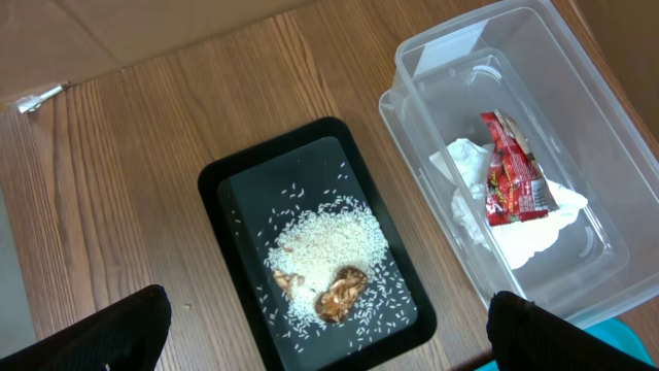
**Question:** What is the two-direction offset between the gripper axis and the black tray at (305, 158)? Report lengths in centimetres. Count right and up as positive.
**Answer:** -3.2, -8.1

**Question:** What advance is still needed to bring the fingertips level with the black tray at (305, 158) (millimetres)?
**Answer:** 325

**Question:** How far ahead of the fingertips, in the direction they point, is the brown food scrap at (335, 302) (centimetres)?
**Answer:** 21.3

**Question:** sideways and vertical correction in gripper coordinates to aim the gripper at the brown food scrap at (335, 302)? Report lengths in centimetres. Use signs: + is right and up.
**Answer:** 0.5, -21.3

